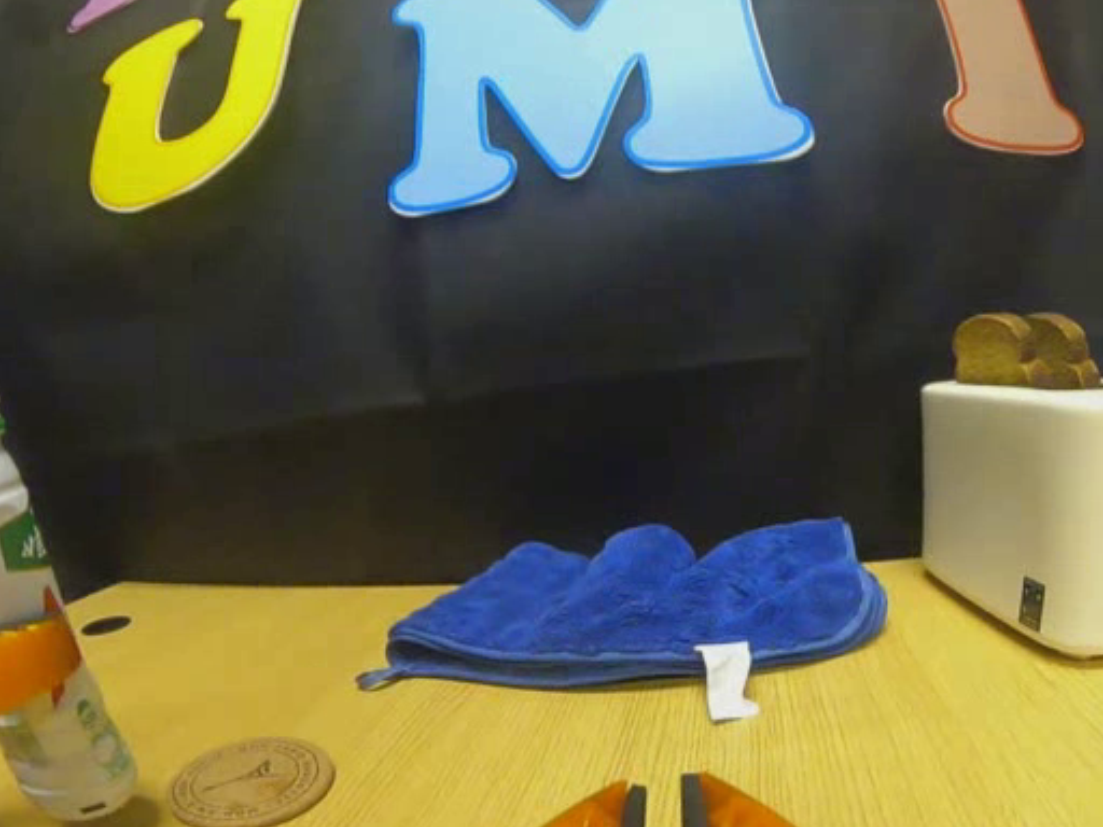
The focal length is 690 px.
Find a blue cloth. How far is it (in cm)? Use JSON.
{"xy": [565, 621], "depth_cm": 37.7}
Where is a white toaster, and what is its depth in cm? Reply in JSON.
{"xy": [1073, 474], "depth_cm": 30.5}
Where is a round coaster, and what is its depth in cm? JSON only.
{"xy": [250, 782], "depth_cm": 25.4}
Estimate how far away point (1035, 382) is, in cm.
37.4
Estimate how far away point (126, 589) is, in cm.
62.9
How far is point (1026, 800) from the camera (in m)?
0.207
